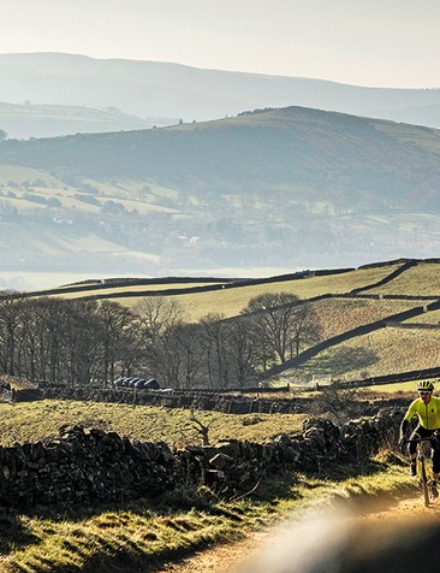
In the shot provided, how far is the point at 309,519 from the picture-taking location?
64.2 feet

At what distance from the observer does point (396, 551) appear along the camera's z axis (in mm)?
16751

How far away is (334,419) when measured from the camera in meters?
74.3

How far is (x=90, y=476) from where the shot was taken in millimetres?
19558

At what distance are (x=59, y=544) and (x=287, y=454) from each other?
8593 mm

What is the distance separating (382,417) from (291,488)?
8159mm

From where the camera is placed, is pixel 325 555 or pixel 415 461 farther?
pixel 415 461

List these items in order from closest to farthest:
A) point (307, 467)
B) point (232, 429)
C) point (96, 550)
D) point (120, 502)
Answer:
point (96, 550)
point (120, 502)
point (307, 467)
point (232, 429)

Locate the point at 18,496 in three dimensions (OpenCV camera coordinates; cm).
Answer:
(-314, 328, 1827)

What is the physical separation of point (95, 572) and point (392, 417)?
15.3 metres

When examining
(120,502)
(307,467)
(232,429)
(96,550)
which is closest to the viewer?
(96,550)

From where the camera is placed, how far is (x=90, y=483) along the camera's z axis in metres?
19.5

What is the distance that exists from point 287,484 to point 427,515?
12.4ft

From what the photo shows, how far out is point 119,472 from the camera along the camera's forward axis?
20.2m

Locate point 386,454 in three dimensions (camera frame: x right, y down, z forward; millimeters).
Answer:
(3821, 3851, 26810)

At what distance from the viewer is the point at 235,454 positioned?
74.6ft

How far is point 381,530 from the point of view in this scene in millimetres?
18377

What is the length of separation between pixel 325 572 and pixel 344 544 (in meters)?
1.65

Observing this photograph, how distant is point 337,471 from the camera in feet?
80.4

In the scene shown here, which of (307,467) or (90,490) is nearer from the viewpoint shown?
(90,490)

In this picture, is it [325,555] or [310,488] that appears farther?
[310,488]

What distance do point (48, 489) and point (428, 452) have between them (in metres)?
7.16

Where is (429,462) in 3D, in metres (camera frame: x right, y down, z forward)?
(3.97, 3.34, 22.11)
